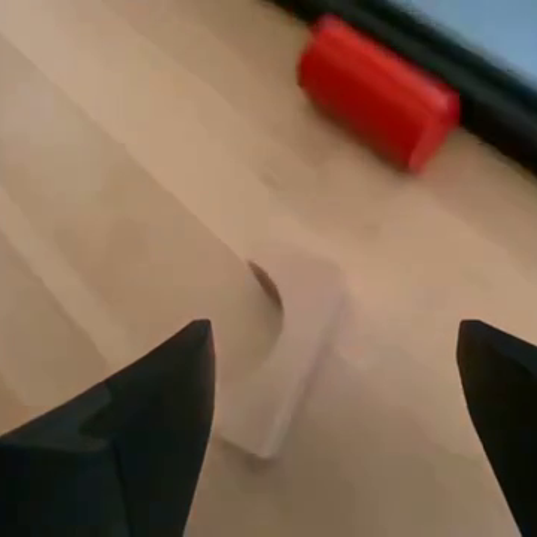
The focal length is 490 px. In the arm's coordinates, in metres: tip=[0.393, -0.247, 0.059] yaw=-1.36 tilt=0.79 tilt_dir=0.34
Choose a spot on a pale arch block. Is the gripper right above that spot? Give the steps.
Pale arch block: pixel (291, 351)
Where the gripper would land: (344, 395)
Error right in the image: about -0.017 m
Error up in the image: about 0.015 m
Image right, in the arm's axes = (cos(yaw), sin(yaw)) = (cos(-1.36), sin(-1.36)) = (0.209, -0.978)
Image up, in the arm's axes = (-sin(yaw), cos(yaw)) = (0.978, 0.209)
Move = error right * image right + error up * image up = -0.017 * (0.209, -0.978) + 0.015 * (0.978, 0.209) = (0.011, 0.020) m
Goal = tip + move = (0.393, -0.247) + (0.011, 0.020) = (0.404, -0.227) m
Length of the move = sqrt(0.011^2 + 0.020^2) = 0.023 m
Lined up (within 0.02 m)? 0.023 >= 0.02, so no
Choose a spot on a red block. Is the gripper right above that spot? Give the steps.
Red block: pixel (378, 90)
Where the gripper would land: (344, 395)
Error right in the image: about 0.018 m
Error up in the image: about 0.104 m
Image right, in the arm's axes = (cos(yaw), sin(yaw)) = (cos(-1.36), sin(-1.36)) = (0.209, -0.978)
Image up, in the arm's axes = (-sin(yaw), cos(yaw)) = (0.978, 0.209)
Move = error right * image right + error up * image up = 0.018 * (0.209, -0.978) + 0.104 * (0.978, 0.209) = (0.105, 0.004) m
Goal = tip + move = (0.393, -0.247) + (0.105, 0.004) = (0.498, -0.243) m
Length of the move = sqrt(0.105^2 + 0.004^2) = 0.105 m
Lined up (within 0.02 m)? 0.105 >= 0.02, so no
